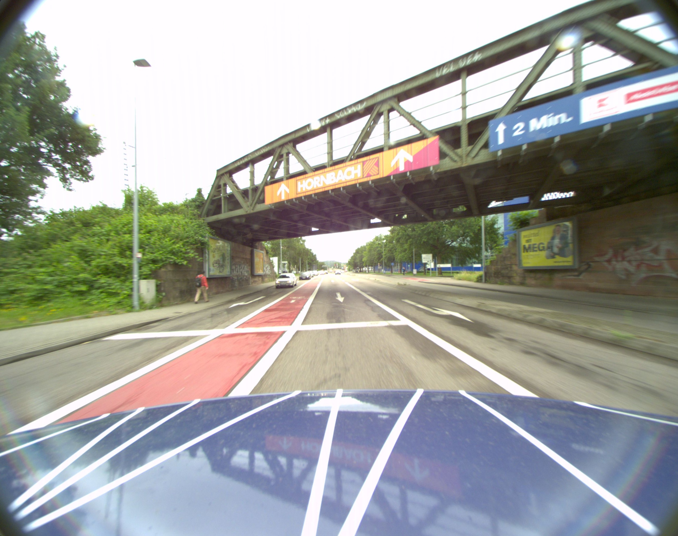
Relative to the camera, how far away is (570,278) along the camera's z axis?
1338 centimetres

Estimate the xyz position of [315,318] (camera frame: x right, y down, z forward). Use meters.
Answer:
(-0.87, 1.67, 8.35)

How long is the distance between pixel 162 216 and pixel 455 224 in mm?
36506

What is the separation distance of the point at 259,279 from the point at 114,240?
1590cm

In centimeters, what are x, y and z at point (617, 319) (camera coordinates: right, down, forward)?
(823, 144, 707)

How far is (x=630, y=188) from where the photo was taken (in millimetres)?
11558

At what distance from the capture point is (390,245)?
68.2 meters

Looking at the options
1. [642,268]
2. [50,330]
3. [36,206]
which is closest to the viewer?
[50,330]

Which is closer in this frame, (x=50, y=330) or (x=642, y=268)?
(x=50, y=330)

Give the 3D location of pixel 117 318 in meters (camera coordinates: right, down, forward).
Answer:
(-8.28, 1.77, 8.85)

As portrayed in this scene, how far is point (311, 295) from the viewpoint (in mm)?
15910

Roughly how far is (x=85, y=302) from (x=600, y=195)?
25156 millimetres

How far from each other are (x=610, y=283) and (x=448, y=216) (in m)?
8.84

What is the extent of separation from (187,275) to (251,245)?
15.7 meters

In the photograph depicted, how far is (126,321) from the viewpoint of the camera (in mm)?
8433

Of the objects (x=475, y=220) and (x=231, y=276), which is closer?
(x=231, y=276)

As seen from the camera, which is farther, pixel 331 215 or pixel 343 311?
pixel 331 215

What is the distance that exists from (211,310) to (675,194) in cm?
2123

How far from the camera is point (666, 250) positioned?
9.64m

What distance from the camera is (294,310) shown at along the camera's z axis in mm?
10109

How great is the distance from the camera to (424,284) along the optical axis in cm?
2193

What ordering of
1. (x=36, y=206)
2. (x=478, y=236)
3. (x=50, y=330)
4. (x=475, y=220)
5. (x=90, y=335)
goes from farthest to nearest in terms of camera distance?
(x=478, y=236) → (x=475, y=220) → (x=36, y=206) → (x=50, y=330) → (x=90, y=335)

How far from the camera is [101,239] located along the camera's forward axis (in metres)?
12.3
